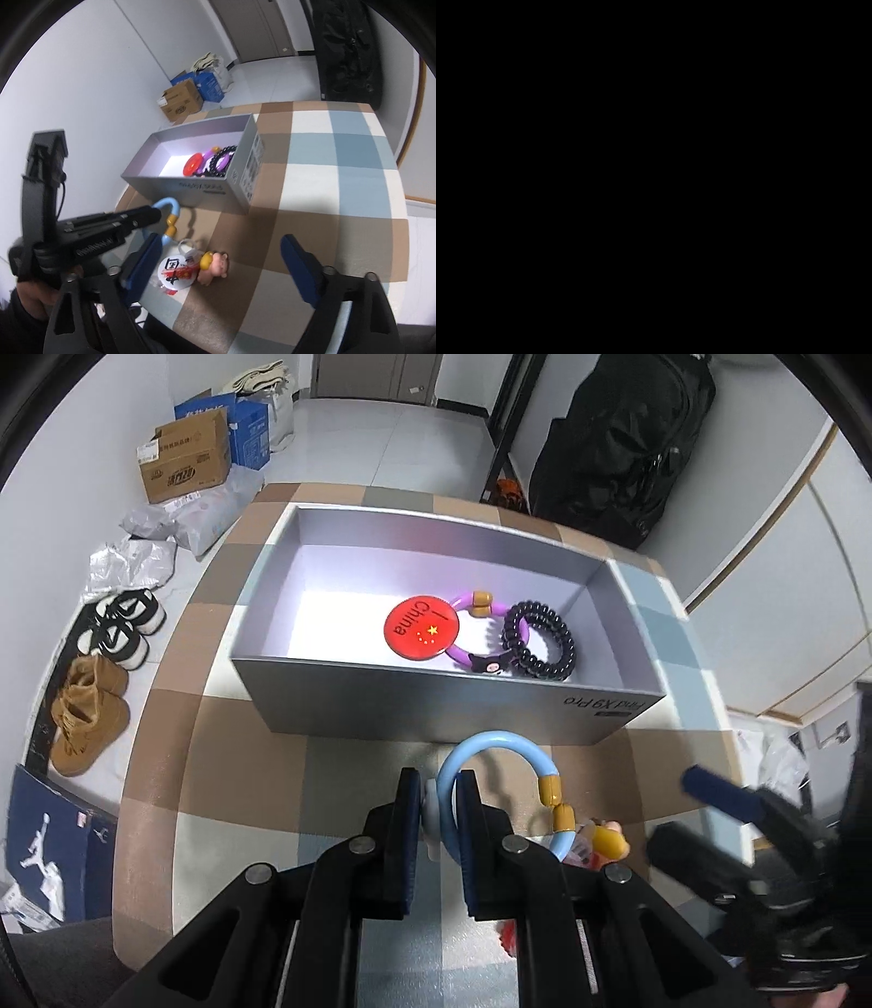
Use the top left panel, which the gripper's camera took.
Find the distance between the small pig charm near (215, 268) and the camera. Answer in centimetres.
13.5 cm
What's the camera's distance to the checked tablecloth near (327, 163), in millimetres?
168 mm
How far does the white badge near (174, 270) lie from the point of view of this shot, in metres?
0.154 m
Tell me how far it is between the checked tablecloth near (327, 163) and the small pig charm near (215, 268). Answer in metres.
0.165 m
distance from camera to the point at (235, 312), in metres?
0.119 m
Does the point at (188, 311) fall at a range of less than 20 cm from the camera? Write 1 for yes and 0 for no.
1
